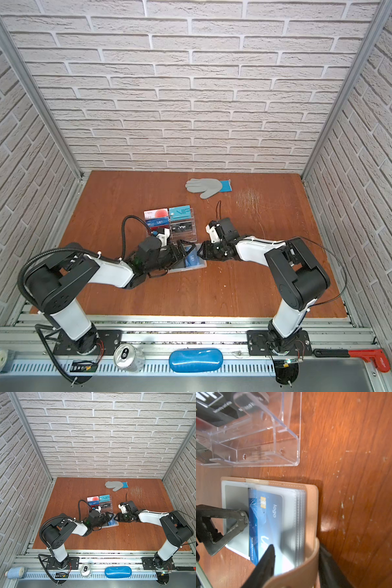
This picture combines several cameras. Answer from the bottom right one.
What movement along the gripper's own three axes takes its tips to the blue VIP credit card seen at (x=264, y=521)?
0.031m to the left, then 0.008m up, then 0.025m forward
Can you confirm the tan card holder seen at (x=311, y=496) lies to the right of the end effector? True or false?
true
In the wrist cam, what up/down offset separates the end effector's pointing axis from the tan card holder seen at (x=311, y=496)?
0.039m up
